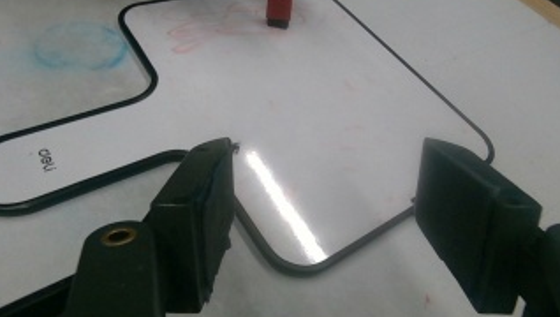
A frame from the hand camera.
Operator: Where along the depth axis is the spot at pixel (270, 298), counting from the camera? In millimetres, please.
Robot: 154 mm
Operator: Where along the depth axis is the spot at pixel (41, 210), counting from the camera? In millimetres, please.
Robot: 160 mm
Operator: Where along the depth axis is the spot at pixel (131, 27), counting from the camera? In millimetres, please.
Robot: 235 mm
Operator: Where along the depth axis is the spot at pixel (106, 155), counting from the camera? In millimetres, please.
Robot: 177 mm
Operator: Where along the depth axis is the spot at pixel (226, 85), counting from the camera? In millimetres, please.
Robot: 218 mm
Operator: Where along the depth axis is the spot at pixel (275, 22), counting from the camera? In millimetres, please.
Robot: 257 mm
